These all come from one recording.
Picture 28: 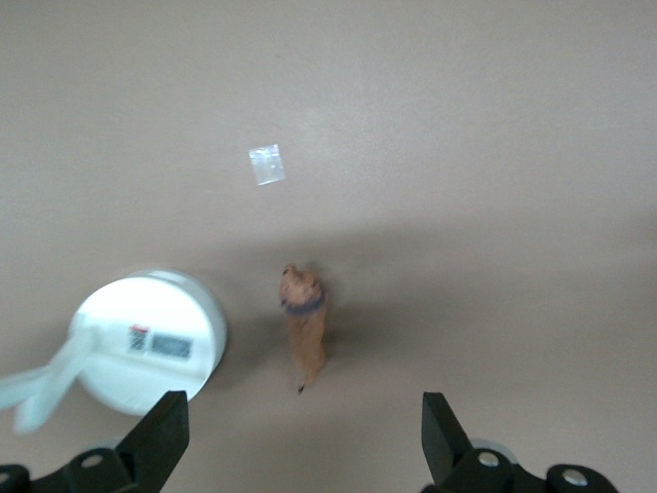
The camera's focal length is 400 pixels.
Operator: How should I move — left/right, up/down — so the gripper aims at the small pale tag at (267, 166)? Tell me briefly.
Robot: Move the gripper 0.044 m left and 0.118 m up.
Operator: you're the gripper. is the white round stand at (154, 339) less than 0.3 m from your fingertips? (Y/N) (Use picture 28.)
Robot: Y
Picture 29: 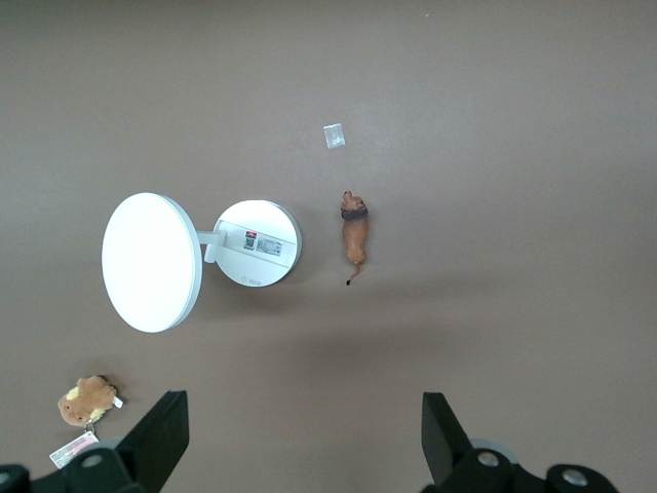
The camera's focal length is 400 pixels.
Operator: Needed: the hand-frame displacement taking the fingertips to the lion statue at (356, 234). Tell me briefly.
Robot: Move 0.041 m right, 0.053 m up and 0.348 m forward.
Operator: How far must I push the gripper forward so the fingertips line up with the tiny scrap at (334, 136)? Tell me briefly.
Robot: Around 0.395 m forward.
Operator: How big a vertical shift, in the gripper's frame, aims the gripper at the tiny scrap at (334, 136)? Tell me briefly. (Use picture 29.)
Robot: Looks like 0.185 m up.
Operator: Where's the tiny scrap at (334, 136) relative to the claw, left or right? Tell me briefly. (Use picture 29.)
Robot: I'm going with right.
